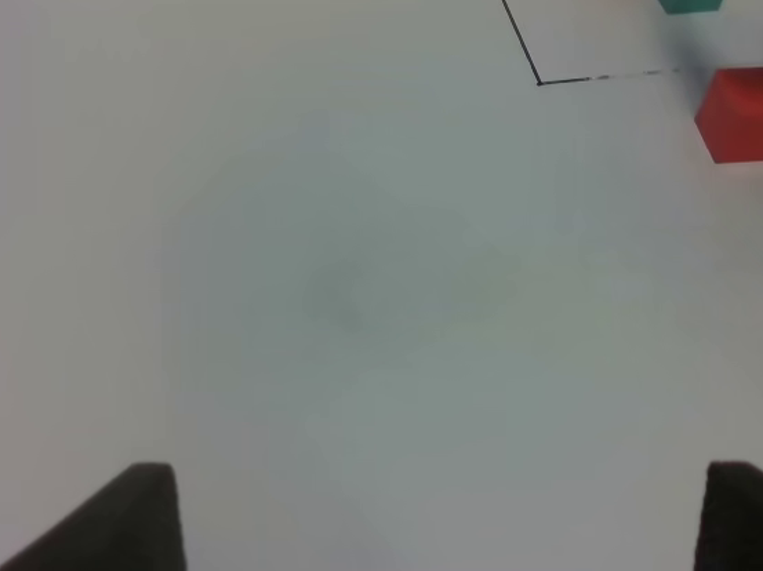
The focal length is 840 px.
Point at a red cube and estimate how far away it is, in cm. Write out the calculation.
Location: (751, 115)
Edge pixels: (749, 68), (749, 160)
Size in pixels = 160 − 68 = 92 px
Real size ≈ 5.5 cm
Depth = focal length × real size ÷ size in pixels = 840 × 5.5 ÷ 92 = 50.2 cm
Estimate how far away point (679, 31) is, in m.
0.574
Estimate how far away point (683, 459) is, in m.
0.385
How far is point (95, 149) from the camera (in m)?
0.490
